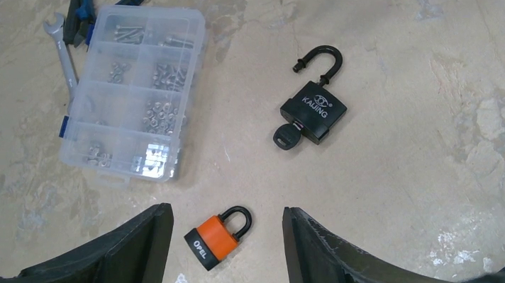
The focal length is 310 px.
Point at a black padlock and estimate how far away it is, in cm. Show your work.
Position in the image: (314, 110)
Opposite edges: (296, 94), (346, 110)
Apparent size = sqrt((346 - 296)**2 + (110 - 94)**2) = 52 px
Physical size ~ 5.5 cm
Depth = focal length * physical size / apparent size = 310 * 5.5 / 52 = 32.8 cm
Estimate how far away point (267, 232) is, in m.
0.333
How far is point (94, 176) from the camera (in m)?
0.379
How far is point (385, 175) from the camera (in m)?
0.324
